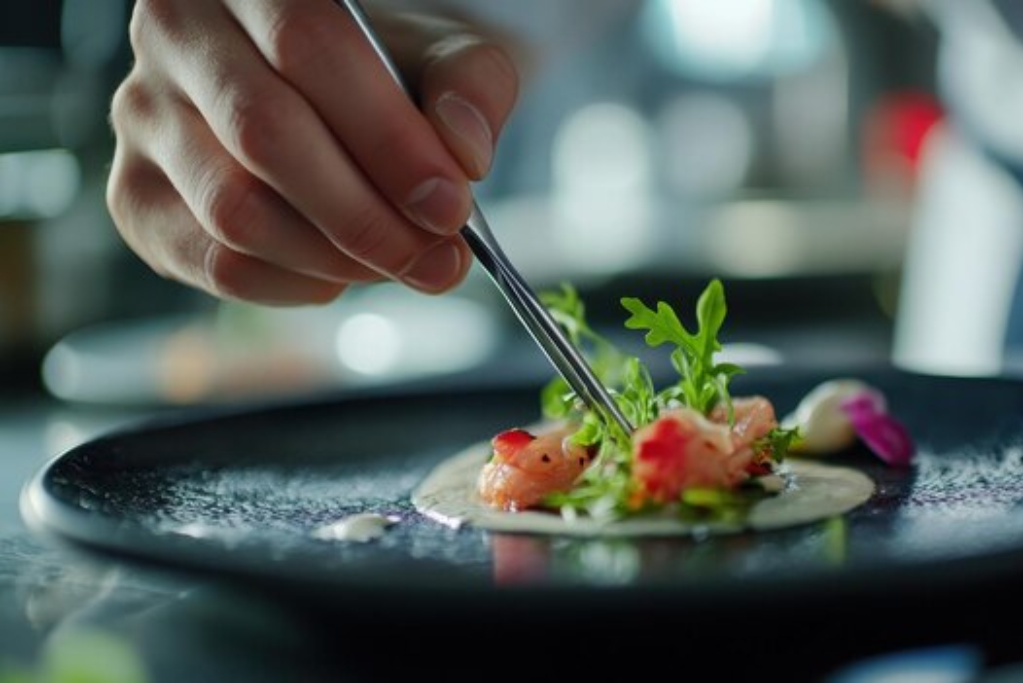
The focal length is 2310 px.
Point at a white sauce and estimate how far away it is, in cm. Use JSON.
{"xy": [765, 514], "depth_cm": 51.1}
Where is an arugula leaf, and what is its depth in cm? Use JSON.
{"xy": [689, 347], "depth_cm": 56.5}
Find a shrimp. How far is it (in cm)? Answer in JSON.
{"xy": [701, 450], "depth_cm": 51.5}
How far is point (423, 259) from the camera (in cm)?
54.3
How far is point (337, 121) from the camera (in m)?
0.520
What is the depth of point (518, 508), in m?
0.536
